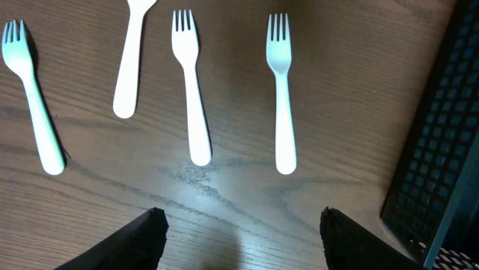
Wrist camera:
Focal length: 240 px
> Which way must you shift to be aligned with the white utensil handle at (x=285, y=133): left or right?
Right
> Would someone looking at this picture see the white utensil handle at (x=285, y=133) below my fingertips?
No
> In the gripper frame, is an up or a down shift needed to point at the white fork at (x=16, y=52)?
Up
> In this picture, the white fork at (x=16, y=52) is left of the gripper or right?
Left
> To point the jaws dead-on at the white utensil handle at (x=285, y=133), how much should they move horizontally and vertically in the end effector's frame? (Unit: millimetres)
Right: 47 millimetres, down: 40 millimetres
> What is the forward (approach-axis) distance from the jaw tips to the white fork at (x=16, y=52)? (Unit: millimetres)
176 millimetres
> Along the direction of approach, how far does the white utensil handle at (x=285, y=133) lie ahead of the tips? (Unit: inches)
6.4 inches
